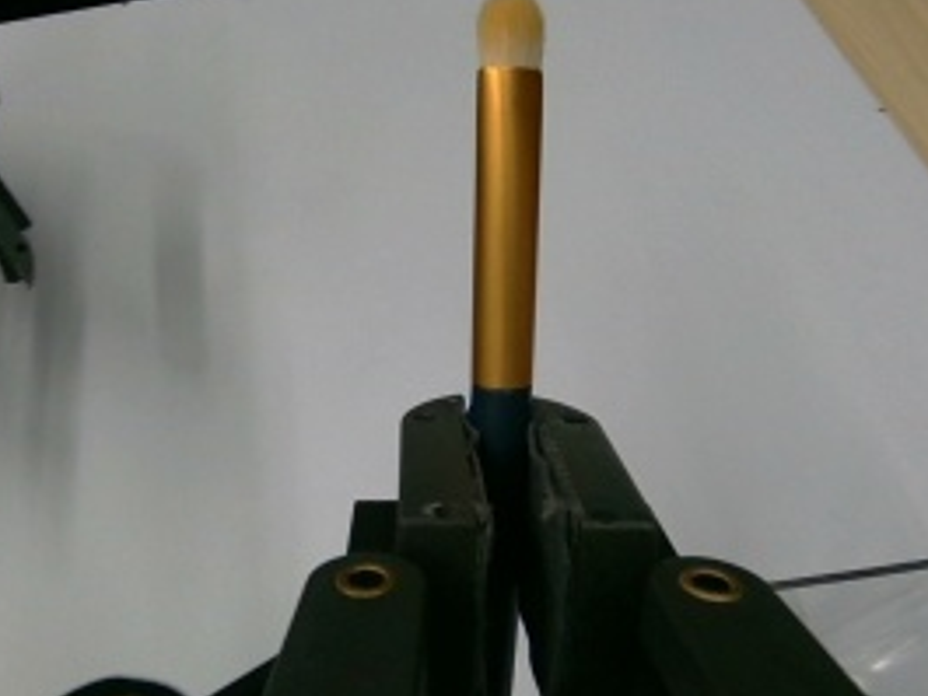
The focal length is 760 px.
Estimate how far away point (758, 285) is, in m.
0.327
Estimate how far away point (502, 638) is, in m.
0.092
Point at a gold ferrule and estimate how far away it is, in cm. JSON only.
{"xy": [506, 201], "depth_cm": 8.9}
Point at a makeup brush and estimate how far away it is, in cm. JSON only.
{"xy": [513, 26], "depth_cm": 8.6}
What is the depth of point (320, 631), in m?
0.063
